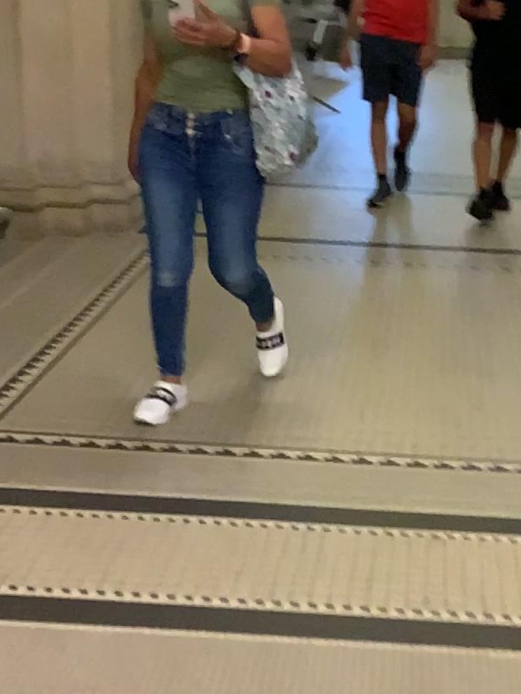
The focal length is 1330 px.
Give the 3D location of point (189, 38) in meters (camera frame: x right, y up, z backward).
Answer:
(-0.21, 0.92, -4.03)

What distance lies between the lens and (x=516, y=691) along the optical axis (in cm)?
264

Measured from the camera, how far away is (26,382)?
14.6 ft

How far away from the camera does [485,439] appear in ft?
13.3

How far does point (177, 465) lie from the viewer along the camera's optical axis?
3.82 m

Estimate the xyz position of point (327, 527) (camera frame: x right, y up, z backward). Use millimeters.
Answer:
(173, -465, -3416)

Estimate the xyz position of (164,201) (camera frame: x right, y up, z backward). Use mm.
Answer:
(-300, 460, -4266)

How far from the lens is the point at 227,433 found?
4054mm

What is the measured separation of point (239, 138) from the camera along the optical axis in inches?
161

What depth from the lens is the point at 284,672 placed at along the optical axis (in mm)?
2713

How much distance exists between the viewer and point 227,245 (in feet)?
13.7

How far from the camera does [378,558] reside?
3238 millimetres
